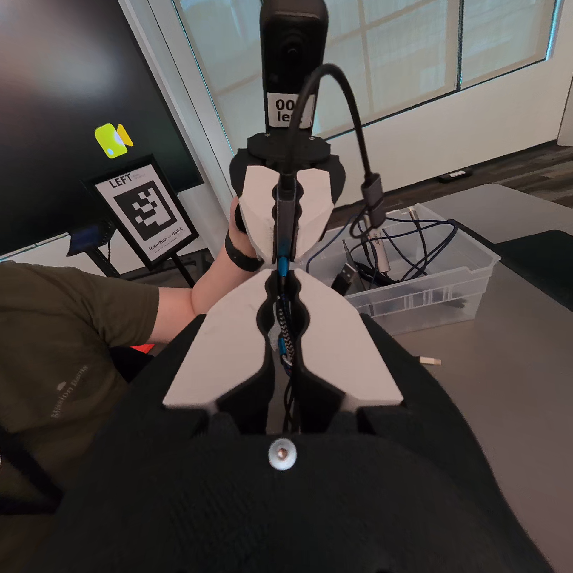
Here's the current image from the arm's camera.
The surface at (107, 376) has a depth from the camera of 14.4 inches.
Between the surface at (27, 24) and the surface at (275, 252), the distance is 67.5 inches.
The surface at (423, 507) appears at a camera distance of 1.7 inches.
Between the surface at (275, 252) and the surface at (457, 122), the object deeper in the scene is the surface at (457, 122).
